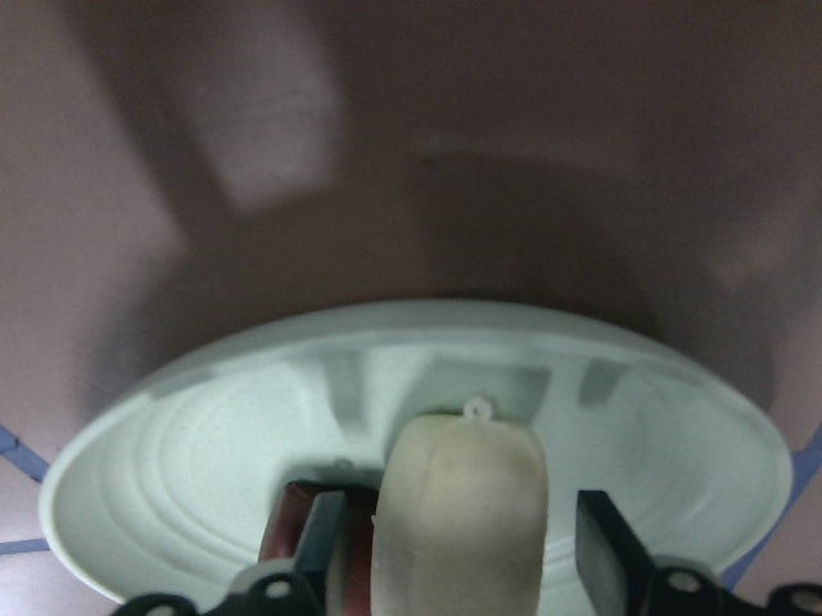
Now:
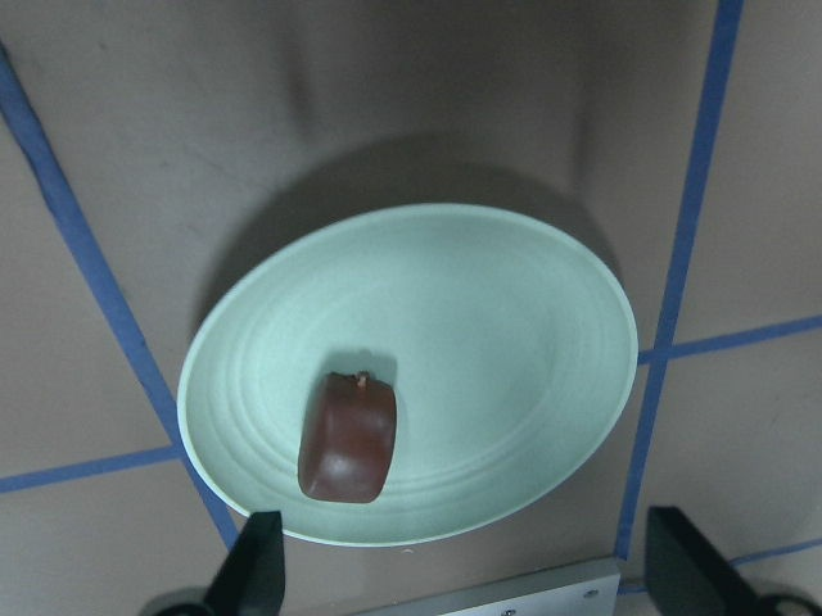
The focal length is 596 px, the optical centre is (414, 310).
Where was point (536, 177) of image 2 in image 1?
[627, 188]
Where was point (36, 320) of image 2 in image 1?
out of view
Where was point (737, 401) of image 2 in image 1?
out of view
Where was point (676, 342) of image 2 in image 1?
out of view
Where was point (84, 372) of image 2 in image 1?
out of view
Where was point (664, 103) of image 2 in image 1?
out of view
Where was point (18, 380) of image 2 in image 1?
out of view
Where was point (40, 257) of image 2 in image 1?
out of view
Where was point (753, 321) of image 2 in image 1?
out of view
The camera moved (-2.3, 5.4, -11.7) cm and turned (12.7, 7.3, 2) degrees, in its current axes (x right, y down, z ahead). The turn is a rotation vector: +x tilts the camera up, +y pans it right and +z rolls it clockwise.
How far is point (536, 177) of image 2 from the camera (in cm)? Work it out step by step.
In image 1: (627, 188)
Lens distortion: small
Without the rotation = (627, 188) rotated by (-12.7, -7.3, -2) degrees = (539, 318)
Shift in y = 318 − 177 = 141 px
Pixels from centre = 318 − 310 = 8 px
Depth = (focal length × move down − pixels from centre × move ahead) / shift = (596 × 5.4 − 8 × (-11.7)) / 141 = (3218.4 − (-93.6)) / 141 = 3312 / 141 = 23.5 cm
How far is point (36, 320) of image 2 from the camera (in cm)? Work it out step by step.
In image 1: out of view, so can't triangulate
Depth by eye ≈ 23.5 cm
